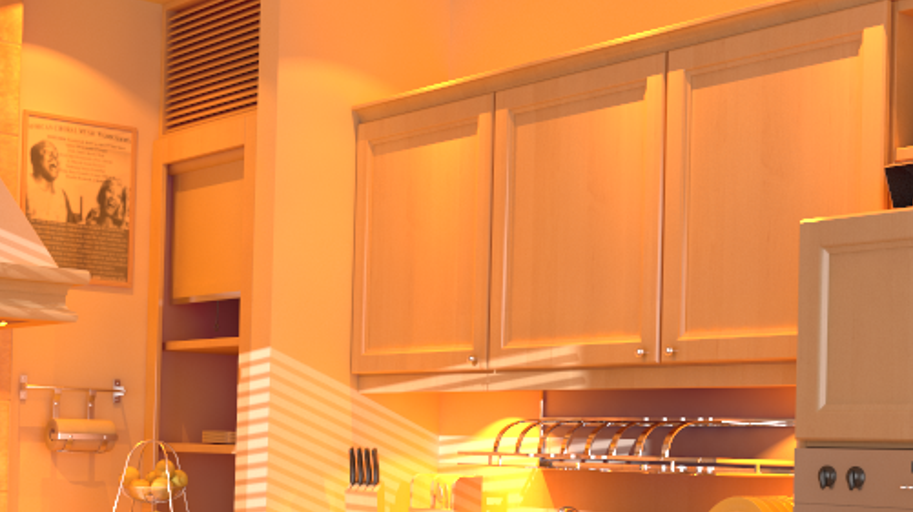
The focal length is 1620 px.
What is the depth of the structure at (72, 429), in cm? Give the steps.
Edge pixels: (18, 394), (125, 394)
Physical size ≈ 31.3 cm
Apparent size = 125 - 18 = 107 px
Distance = focal length × physical size / apparent size = 1620 × 31.3 / 107 = 473.9 cm
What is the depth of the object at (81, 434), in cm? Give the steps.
Edge pixels: (46, 433), (117, 436)
Physical size ≈ 20.7 cm
Apparent size = √((117 - 46)² + (436 - 433)²) = 71 px
Distance = focal length × physical size / apparent size = 1620 × 20.7 / 71 = 472.3 cm
